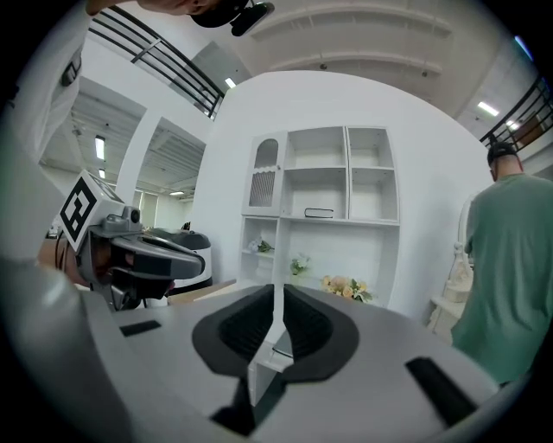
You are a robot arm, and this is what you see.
Prompt: Need the farther of point (364, 250) and point (231, 173) from the camera.
Response: Point (231, 173)

Prompt: How far from the camera would you say point (291, 239) is? Measure in mm.
Response: 1044mm

Prompt: By what amount is point (348, 179) deeper than point (181, 276)? Measure in mm.
Response: 569mm

Prompt: Need the closer of point (205, 195) and point (333, 254) to the camera.
Response: Point (333, 254)

